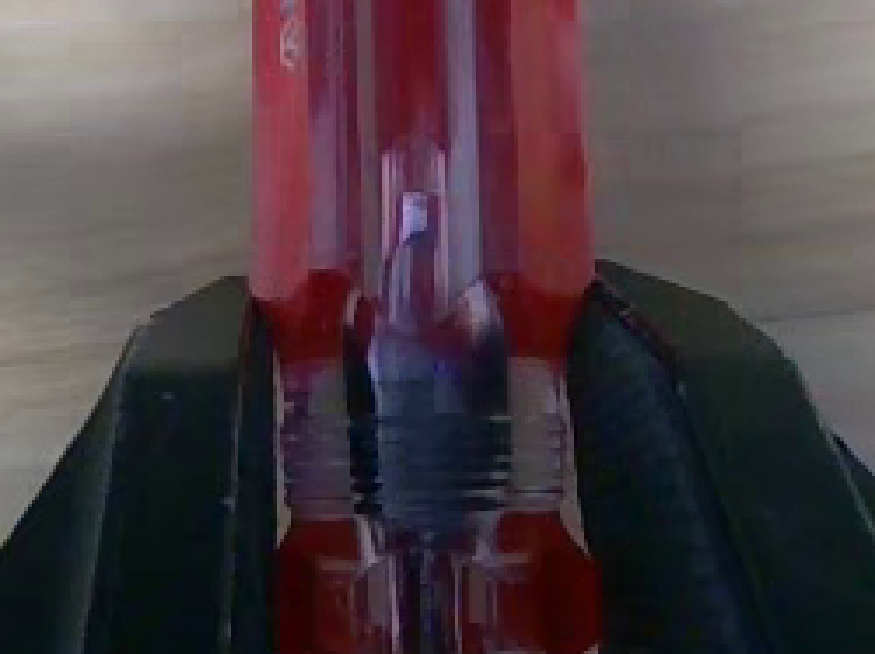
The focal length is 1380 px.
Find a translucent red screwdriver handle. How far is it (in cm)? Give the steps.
Location: (421, 180)
Edges: (258, 71), (580, 68)
Size in the image = √((580 - 258)² + (71 - 68)²) = 322 px
Physical size ≈ 2.2 cm
Distance = focal length × physical size / size in the image = 1380 × 2.2 / 322 = 9.4 cm
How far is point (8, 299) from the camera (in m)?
0.116
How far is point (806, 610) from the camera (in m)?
0.063
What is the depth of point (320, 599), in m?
0.089
